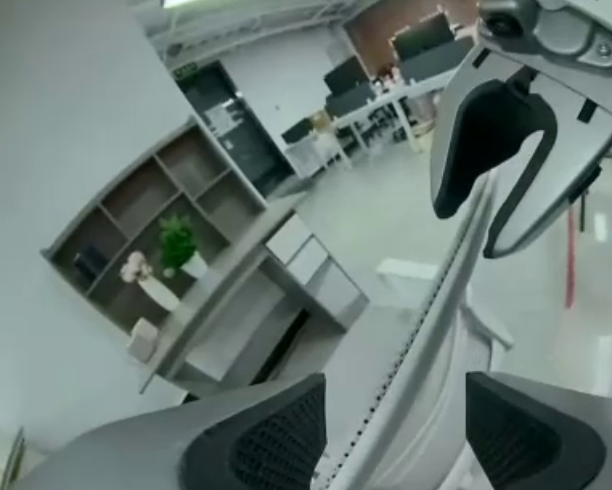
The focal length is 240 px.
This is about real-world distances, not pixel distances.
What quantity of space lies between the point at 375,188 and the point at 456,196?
2.584 metres

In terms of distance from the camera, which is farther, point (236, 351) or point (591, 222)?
point (236, 351)

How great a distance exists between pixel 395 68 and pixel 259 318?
2779 mm

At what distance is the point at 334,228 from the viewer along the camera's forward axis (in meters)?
2.412

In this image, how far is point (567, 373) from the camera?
0.412m

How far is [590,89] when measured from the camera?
4.5 centimetres

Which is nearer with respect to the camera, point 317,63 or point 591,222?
point 591,222

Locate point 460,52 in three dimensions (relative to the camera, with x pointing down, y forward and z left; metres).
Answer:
(-1.756, 1.519, -1.181)

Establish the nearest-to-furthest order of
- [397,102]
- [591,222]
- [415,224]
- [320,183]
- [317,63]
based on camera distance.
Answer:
[591,222] → [415,224] → [397,102] → [320,183] → [317,63]

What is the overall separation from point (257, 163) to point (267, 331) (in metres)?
3.550

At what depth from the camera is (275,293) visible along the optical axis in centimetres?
146.4

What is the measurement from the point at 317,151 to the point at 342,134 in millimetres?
619

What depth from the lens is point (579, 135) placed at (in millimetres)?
57

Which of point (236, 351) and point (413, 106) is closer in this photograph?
point (236, 351)

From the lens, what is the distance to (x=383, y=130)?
167.85 inches

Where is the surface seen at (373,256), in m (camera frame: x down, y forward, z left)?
(0.079, 1.678, -0.471)

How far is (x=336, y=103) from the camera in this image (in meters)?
2.946

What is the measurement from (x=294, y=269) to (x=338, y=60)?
5548 mm

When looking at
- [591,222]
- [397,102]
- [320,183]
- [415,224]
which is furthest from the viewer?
[320,183]

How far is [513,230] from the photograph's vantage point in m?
0.091

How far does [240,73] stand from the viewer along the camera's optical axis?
12.798 feet

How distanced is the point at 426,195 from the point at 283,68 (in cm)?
407.0

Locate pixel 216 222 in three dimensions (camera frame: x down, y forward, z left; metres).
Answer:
(-0.118, 1.335, 0.477)
